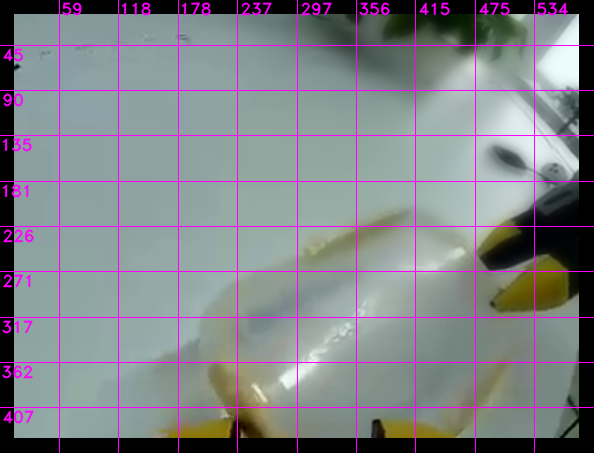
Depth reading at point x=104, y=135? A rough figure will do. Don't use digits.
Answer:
Ten inches.
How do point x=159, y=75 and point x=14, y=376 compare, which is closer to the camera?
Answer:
Point x=14, y=376.
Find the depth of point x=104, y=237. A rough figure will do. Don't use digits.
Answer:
Eight inches.
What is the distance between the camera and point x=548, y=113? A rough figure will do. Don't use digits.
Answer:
One hundred ten inches.
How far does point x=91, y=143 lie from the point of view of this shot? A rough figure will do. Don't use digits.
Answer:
Ten inches.
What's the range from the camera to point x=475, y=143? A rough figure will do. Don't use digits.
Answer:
Twenty-three inches.
